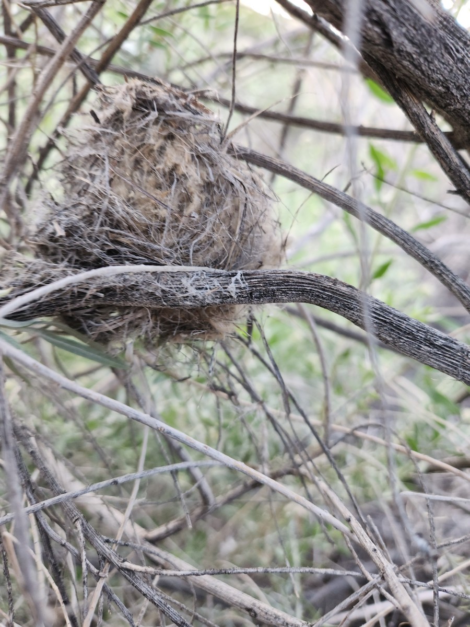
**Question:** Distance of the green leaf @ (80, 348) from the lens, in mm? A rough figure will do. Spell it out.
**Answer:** One hundred eighty-two millimetres

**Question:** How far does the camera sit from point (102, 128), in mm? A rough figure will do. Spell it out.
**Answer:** One hundred eighty-three millimetres

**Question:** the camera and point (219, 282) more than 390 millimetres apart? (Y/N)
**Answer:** N

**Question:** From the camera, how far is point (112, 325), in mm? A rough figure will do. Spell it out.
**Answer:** One hundred eighty-three millimetres

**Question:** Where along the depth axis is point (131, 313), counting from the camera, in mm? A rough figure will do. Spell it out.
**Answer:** One hundred eighty-three millimetres

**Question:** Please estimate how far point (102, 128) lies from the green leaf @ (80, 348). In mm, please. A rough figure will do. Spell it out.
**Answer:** Sixty-five millimetres

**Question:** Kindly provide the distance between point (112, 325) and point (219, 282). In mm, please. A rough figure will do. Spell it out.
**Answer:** Thirty-six millimetres

